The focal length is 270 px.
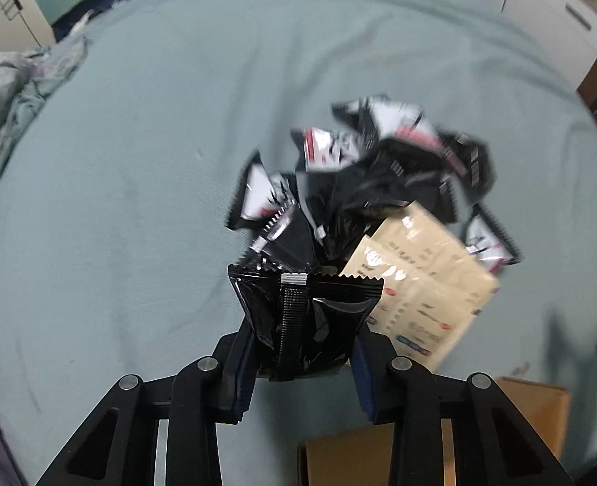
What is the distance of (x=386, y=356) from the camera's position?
3.21 inches

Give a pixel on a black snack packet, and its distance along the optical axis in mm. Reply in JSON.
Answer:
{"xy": [305, 319], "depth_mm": 87}

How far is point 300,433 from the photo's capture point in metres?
0.159

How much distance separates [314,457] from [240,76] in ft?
1.113

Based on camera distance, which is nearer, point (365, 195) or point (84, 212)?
point (365, 195)

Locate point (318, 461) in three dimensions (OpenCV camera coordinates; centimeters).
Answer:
(1.0, 12.2, 11.6)

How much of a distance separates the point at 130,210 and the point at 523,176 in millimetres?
398

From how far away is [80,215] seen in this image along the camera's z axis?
0.699ft

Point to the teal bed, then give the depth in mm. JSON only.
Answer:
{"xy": [132, 161], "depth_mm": 227}

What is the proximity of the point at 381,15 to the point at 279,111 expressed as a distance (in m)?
0.273

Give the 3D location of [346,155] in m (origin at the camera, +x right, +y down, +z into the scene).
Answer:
(0.035, -0.063, 0.187)

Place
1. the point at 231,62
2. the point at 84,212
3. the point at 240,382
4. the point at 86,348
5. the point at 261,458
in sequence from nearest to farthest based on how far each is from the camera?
the point at 240,382 → the point at 261,458 → the point at 86,348 → the point at 84,212 → the point at 231,62

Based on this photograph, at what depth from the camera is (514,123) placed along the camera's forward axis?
9.25 inches

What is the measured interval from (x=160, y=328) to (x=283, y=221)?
0.409ft

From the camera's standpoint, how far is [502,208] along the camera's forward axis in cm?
20.4

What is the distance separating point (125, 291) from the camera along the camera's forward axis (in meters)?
0.191

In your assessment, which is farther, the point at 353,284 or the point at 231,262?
the point at 231,262

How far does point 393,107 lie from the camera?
17.1 centimetres

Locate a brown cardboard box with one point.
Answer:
[528,416]

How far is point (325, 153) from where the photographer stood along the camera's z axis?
0.618ft
